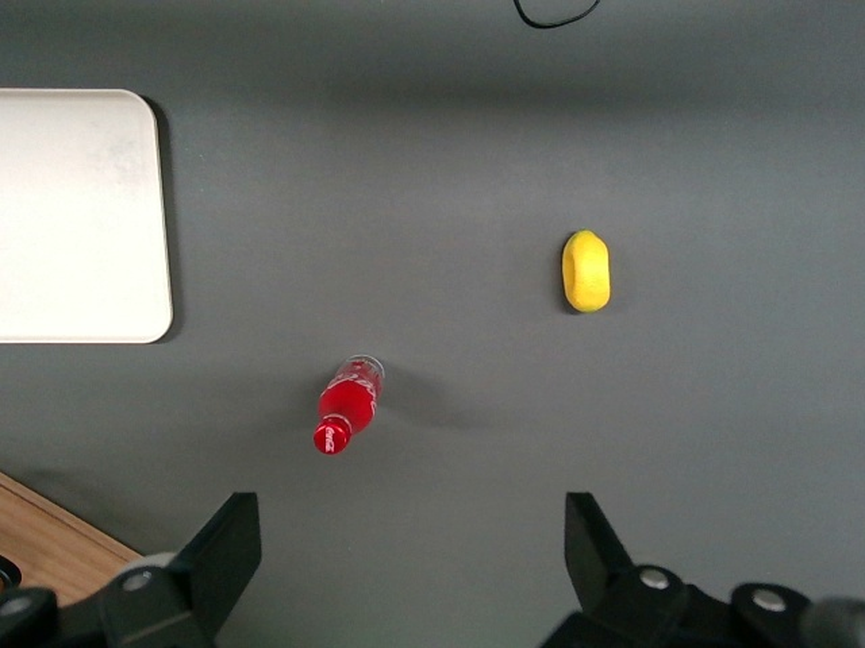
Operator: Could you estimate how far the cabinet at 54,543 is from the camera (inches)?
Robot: 22.7 in
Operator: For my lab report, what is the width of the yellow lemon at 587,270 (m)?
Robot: 0.050 m
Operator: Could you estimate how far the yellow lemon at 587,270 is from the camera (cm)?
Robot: 53.1 cm
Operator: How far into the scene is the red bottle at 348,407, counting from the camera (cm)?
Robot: 45.5 cm
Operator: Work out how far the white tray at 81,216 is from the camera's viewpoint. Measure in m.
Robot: 0.564 m
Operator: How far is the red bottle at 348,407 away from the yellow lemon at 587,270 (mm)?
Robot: 274 mm
